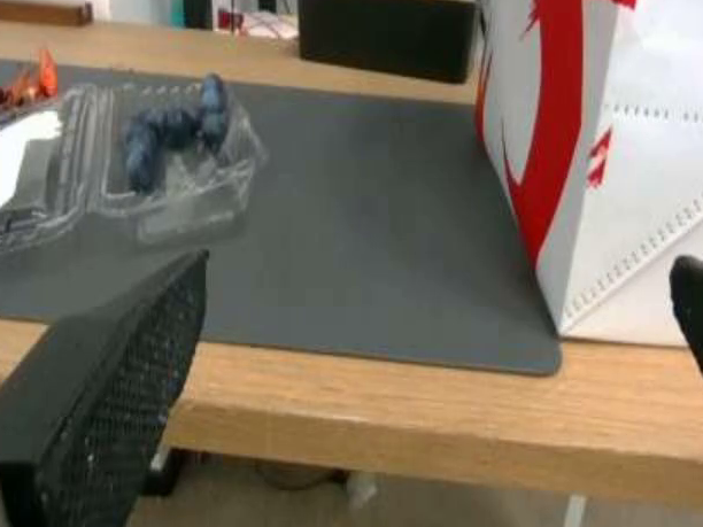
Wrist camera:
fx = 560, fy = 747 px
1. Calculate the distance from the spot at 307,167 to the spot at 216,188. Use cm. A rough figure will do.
10
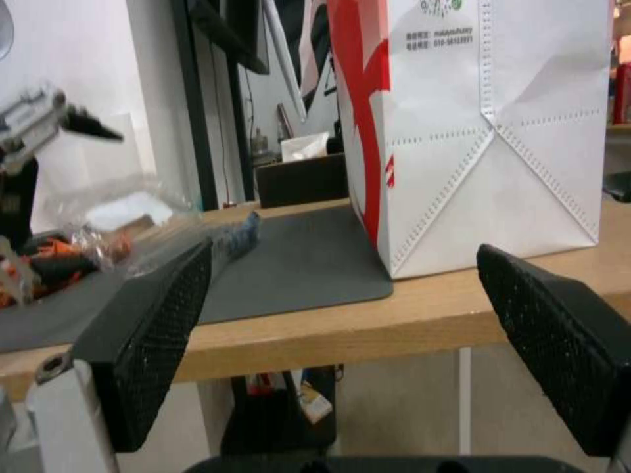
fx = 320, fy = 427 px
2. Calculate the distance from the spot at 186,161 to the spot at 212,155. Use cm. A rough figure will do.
9
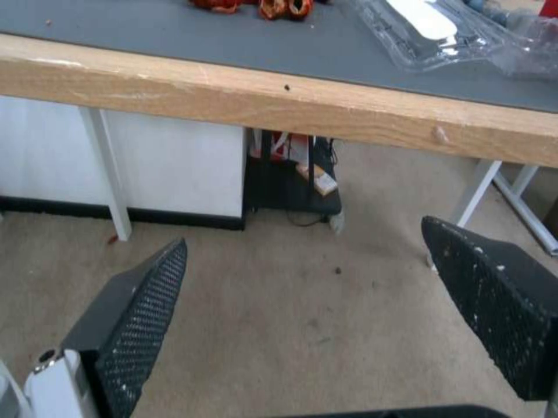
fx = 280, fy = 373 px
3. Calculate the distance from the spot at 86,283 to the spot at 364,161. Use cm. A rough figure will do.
134
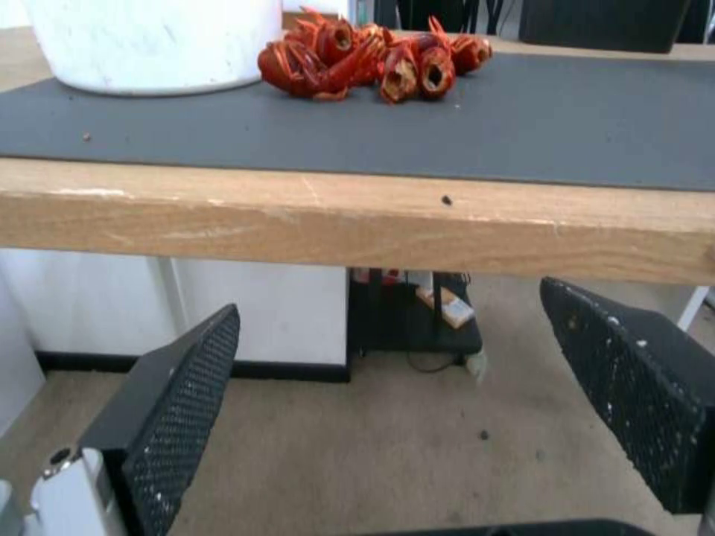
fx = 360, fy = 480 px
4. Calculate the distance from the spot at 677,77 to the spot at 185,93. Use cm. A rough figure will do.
52
